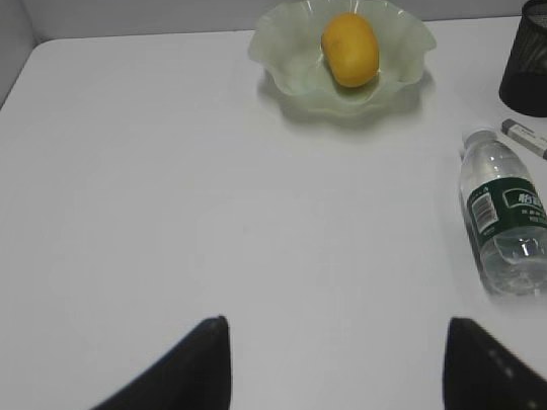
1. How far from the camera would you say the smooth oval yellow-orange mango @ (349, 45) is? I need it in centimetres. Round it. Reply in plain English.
From the viewpoint of this photo, the smooth oval yellow-orange mango @ (349, 45) is 56 centimetres away.
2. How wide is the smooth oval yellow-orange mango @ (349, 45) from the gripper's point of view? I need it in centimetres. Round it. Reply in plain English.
Edge to edge, the smooth oval yellow-orange mango @ (349, 45) spans 6 centimetres.
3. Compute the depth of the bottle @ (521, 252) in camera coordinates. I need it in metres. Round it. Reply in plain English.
Measured from the camera, the bottle @ (521, 252) is 0.38 metres away.
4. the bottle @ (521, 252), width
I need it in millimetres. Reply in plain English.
The true width of the bottle @ (521, 252) is 56 millimetres.
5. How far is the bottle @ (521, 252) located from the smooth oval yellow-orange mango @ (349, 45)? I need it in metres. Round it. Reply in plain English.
The segment joining the bottle @ (521, 252) and the smooth oval yellow-orange mango @ (349, 45) has a length of 0.31 metres.
